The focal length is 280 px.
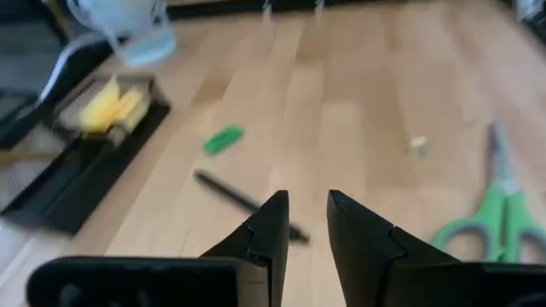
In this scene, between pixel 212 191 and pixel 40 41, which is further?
pixel 40 41

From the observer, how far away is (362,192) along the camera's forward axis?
261 mm

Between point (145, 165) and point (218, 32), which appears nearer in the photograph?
point (145, 165)

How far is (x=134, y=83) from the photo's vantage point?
0.375 meters

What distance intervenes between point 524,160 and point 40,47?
3.980m

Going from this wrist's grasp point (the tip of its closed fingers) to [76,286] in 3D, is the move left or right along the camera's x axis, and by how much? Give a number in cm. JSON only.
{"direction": "left", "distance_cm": 3.6}

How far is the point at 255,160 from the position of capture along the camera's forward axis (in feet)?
1.012

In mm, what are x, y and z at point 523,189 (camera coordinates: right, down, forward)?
(217, 29, 239)

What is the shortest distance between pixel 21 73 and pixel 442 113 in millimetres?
3446

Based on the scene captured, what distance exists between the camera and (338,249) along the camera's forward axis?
0.271ft

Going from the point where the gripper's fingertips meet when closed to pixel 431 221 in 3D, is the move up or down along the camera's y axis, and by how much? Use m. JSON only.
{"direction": "down", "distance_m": 0.036}

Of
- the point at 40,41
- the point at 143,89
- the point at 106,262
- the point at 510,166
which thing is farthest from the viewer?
the point at 40,41

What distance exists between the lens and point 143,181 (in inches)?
12.34

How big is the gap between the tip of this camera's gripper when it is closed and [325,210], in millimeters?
17

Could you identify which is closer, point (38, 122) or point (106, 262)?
point (106, 262)

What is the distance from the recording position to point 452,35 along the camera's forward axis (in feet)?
1.389

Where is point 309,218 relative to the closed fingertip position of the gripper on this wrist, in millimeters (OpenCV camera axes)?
(21, 37, 142)

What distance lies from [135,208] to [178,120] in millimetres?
139

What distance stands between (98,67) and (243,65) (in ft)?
0.973

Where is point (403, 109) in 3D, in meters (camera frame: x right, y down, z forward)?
(0.152, -0.056, 0.328)

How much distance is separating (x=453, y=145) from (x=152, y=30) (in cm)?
51.8

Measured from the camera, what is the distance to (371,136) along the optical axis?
1.008 feet

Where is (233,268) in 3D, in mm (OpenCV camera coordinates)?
(-5, 14, 35)

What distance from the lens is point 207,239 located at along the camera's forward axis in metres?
0.253

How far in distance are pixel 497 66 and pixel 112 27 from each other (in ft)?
1.913

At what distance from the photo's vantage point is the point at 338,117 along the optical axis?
0.336 meters

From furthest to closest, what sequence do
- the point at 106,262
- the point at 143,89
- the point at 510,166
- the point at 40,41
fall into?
the point at 40,41 → the point at 143,89 → the point at 510,166 → the point at 106,262
